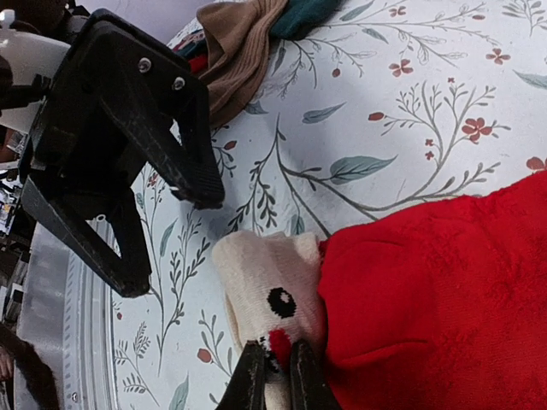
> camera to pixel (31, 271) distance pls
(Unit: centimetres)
about 48.3 centimetres
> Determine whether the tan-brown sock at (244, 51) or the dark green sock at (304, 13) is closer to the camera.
the dark green sock
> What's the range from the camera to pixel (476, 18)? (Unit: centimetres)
about 11.8 centimetres
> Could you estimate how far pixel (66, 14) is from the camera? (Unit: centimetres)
about 12.7 centimetres
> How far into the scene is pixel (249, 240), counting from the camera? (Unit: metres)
about 0.098 metres
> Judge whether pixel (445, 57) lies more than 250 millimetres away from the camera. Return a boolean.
false
